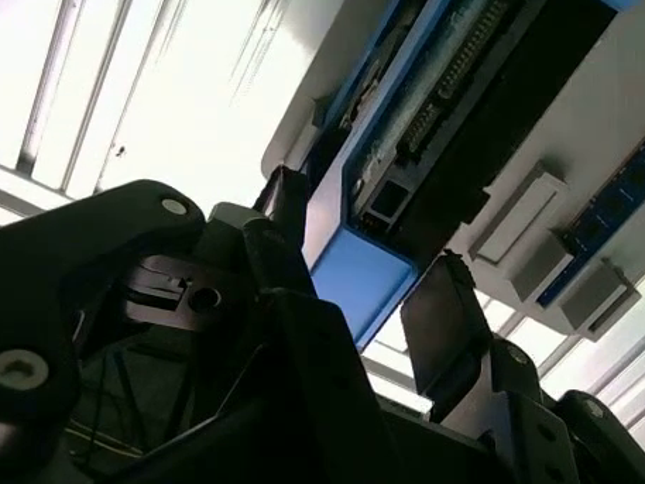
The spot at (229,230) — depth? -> 115 millimetres
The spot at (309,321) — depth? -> 88 millimetres
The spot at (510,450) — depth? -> 85 millimetres
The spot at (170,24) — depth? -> 260 millimetres
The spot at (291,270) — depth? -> 105 millimetres
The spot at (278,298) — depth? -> 91 millimetres
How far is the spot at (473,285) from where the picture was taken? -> 140 millimetres
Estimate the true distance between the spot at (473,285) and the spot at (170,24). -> 194 millimetres
